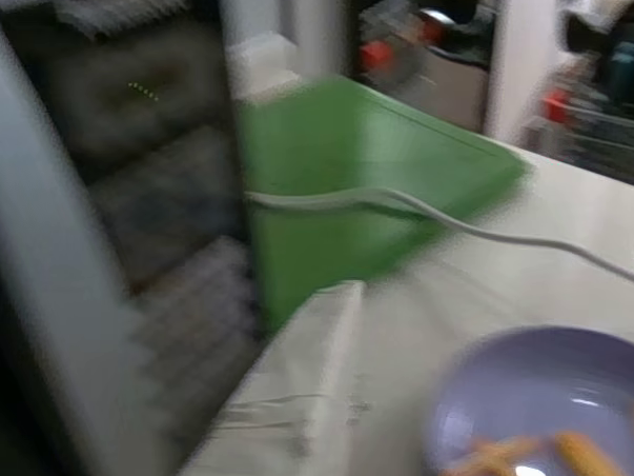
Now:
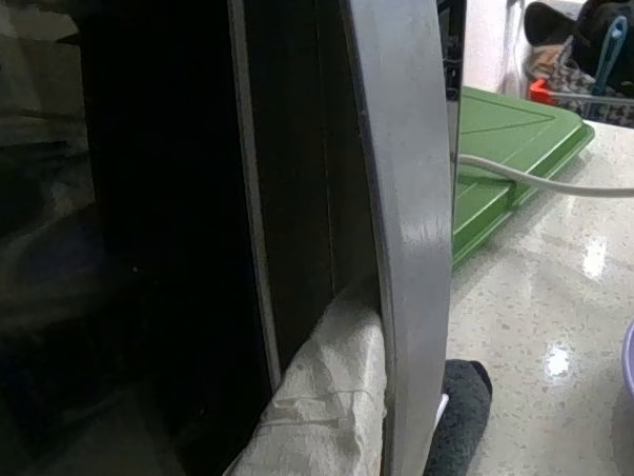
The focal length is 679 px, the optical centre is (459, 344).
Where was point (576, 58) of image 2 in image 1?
[599, 73]
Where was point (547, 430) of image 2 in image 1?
[375, 426]
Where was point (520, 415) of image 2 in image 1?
[361, 412]
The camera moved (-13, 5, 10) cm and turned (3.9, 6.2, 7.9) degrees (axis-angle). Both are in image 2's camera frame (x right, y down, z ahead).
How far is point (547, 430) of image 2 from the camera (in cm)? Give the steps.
Match in image 1: (375, 426)
Lens distortion: small
Corrected for the turn = (375, 426) rotated by (-3.9, -6.2, -7.9) degrees = (314, 492)
Parallax in x = 314 - 547 = -233 px
Pixels from centre = 314 - 459 = -145 px
Depth = (focal length · move right - pixels from centre · move ahead) / parallax = (679 · (-13) - (-145) · 10) / (-233) = (-8827 - (-1450)) / (-233) = -7377 / (-233) = 31.7 cm
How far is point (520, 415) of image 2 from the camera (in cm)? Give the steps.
Match in image 1: (361, 412)
Lens distortion: small
Corrected for the turn = (361, 412) rotated by (-3.9, -6.2, -7.9) degrees = (297, 479)
Parallax in x = 297 - 520 = -223 px
Pixels from centre = 297 - 459 = -162 px
Depth = (focal length · move right - pixels from centre · move ahead) / parallax = (679 · (-13) - (-162) · 10) / (-223) = (-8827 - (-1620)) / (-223) = -7207 / (-223) = 32.3 cm
